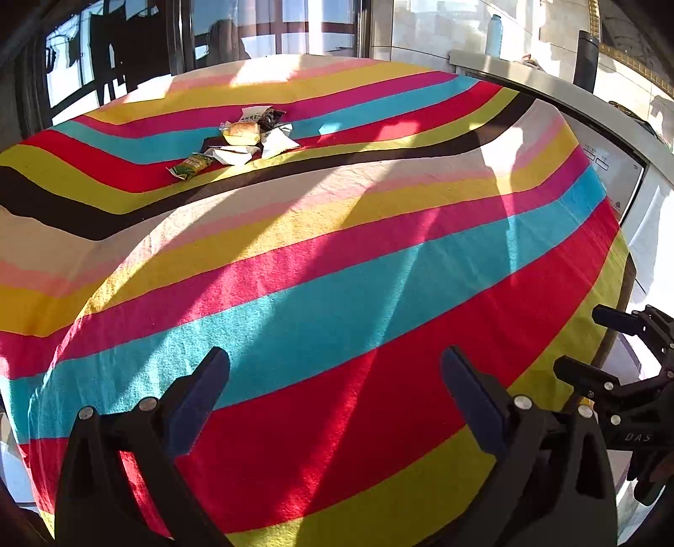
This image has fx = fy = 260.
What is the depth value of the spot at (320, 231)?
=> 21.5 centimetres
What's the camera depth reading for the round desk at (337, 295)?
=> 16.9 centimetres
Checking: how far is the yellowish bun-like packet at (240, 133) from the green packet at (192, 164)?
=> 8.3 centimetres
